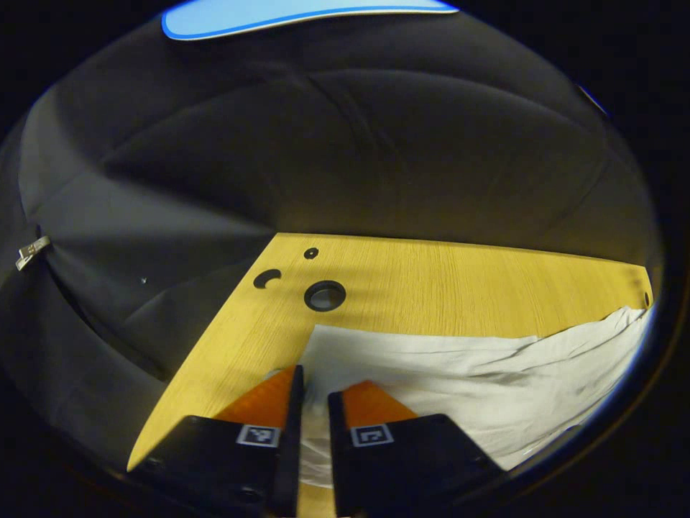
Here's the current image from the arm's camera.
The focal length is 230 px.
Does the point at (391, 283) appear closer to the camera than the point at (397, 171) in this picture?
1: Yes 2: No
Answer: 2
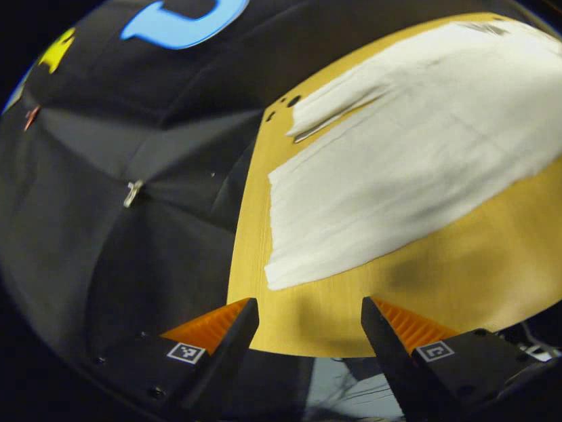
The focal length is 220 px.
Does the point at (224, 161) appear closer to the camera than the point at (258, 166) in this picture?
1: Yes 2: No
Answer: 2
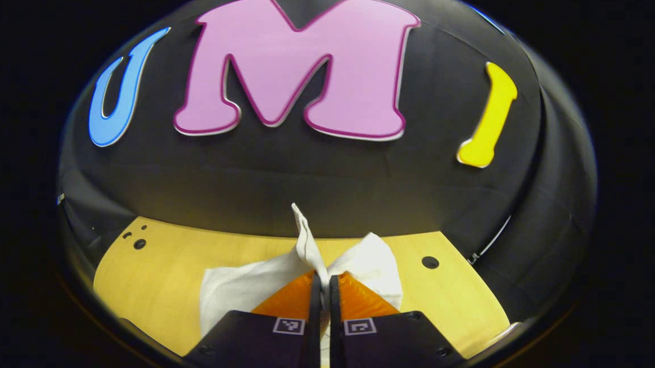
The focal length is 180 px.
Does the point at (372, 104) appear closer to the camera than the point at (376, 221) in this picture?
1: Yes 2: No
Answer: 1
